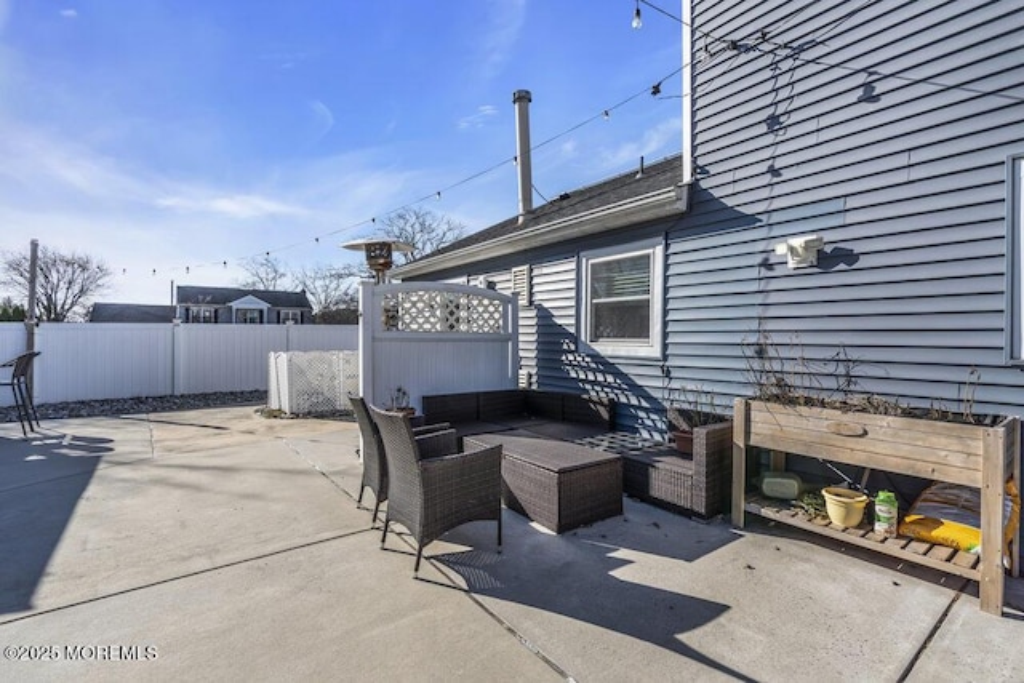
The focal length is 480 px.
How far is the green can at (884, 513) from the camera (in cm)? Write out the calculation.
Endpoints: (887, 490), (885, 536)
True span ≈ 26.2 cm
Apparent span = √((887 − 885)² + (536 − 490)²) = 46 px
Distance = focal length × true span / apparent span = 480 × 26.2 / 46 = 273.4 cm
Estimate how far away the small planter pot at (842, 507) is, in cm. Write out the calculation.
Endpoints: (824, 500), (868, 500)
True span ≈ 26.6 cm
Apparent span = 868 − 824 = 44 px
Distance = focal length × true span / apparent span = 480 × 26.6 / 44 = 290.2 cm
